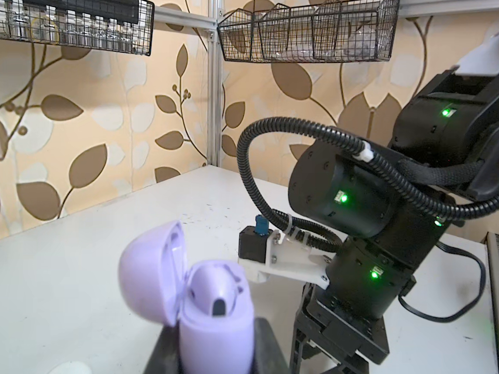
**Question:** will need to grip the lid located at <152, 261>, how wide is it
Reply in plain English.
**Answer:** roughly 1.9 centimetres

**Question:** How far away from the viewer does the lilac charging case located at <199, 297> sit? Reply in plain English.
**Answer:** About 8.1 centimetres from the camera.

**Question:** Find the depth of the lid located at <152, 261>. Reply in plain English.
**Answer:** Close to 8.3 centimetres.

